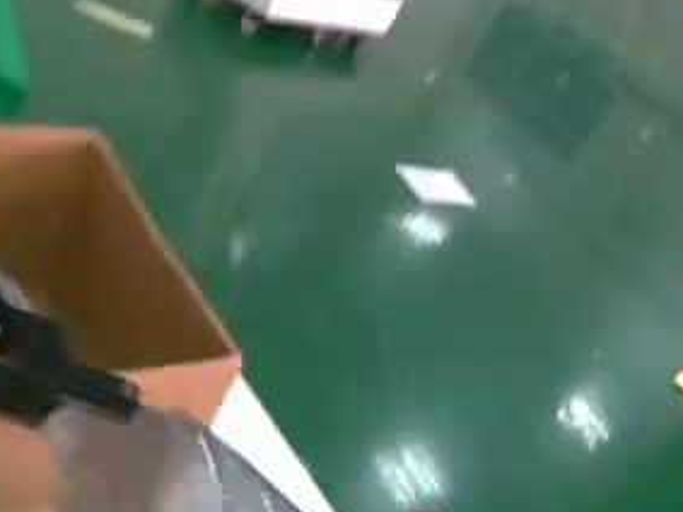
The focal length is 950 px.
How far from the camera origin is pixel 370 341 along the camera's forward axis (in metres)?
2.205

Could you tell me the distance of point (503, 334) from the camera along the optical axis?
250.3cm

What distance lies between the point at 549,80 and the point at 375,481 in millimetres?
2968

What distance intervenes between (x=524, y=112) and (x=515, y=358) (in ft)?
5.725

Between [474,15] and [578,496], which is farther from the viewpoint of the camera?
[474,15]

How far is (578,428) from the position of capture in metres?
2.307

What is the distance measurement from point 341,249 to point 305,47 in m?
1.205

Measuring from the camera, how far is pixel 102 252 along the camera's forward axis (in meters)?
0.708

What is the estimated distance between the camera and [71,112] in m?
2.419

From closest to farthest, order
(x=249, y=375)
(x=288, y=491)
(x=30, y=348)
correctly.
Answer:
(x=30, y=348), (x=288, y=491), (x=249, y=375)

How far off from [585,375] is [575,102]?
2.099m

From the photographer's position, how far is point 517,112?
153.18 inches

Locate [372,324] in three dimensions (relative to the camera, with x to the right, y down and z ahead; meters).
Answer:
(0.076, 0.165, 2.264)

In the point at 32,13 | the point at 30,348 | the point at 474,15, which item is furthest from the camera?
the point at 474,15

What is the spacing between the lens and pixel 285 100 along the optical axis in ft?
9.884

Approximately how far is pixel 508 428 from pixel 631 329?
84.9 cm

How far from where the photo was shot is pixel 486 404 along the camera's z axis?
222.0 cm

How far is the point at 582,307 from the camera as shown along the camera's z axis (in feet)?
9.247

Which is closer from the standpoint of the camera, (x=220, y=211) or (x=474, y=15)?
(x=220, y=211)

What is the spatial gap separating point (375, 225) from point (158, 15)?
3.495 ft

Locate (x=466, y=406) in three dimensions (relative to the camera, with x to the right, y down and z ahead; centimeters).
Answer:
(29.2, 35.0, 217.7)

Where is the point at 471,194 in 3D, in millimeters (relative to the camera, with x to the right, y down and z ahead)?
(426, -199, 3092)

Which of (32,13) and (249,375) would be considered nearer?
(249,375)
